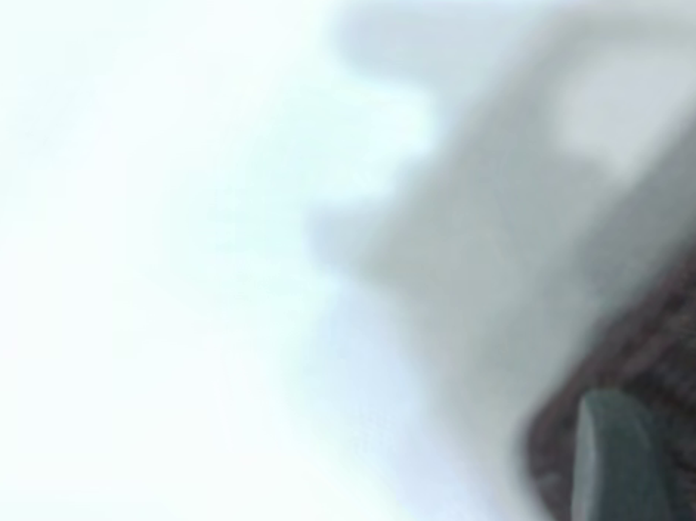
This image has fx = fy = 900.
Looking through the camera, the point at [630, 183] is about 0.37 m away.
The camera sees the point at [105, 434] at a depth of 0.42 m.
The point at [282, 464] is at a depth of 0.41 m.
